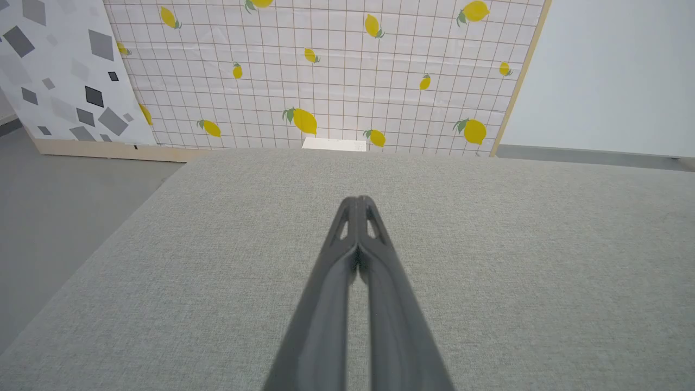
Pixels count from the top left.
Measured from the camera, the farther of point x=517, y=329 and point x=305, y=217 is point x=305, y=217.
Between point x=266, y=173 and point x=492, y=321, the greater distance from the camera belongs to point x=266, y=173.
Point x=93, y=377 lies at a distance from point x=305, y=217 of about 0.196 m.
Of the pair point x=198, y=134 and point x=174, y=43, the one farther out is point x=198, y=134.
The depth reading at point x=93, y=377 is 0.165 m.
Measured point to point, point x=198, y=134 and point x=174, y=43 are 0.285 m apart.
